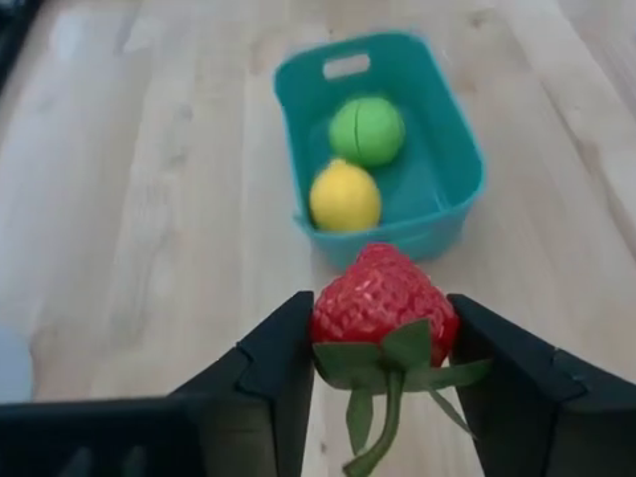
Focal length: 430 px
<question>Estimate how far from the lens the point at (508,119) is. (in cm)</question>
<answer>Its depth is about 30.1 centimetres.</answer>
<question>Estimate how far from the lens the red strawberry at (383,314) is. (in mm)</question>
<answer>Depth: 82 millimetres.</answer>
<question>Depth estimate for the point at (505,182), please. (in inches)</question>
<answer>About 10.8 inches.</answer>
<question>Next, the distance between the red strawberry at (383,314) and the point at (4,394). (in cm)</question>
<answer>Just about 26.7 centimetres.</answer>
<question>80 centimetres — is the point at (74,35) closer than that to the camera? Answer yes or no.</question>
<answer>Yes</answer>
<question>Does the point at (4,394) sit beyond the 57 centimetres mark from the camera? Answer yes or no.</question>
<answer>No</answer>
